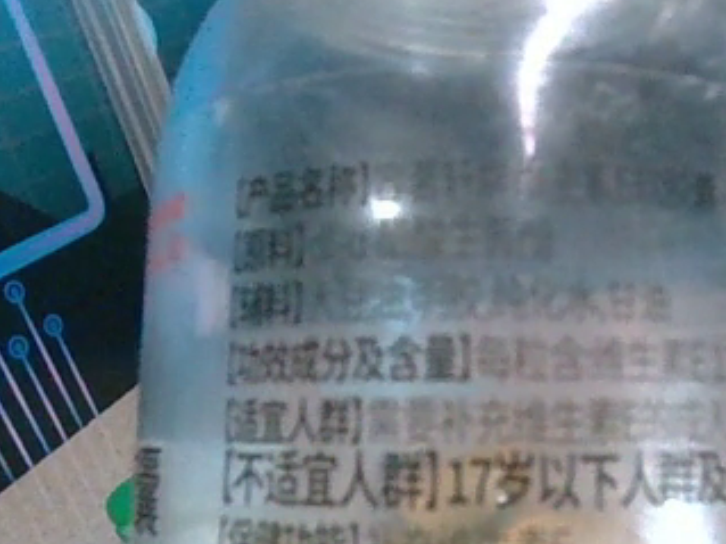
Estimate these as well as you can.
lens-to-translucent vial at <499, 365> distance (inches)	1.9
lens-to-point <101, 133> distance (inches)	32.4
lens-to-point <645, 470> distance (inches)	1.8
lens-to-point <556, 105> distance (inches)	2.0
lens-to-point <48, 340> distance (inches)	29.6
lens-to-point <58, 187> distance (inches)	30.6
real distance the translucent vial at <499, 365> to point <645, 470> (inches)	0.4
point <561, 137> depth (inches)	1.9
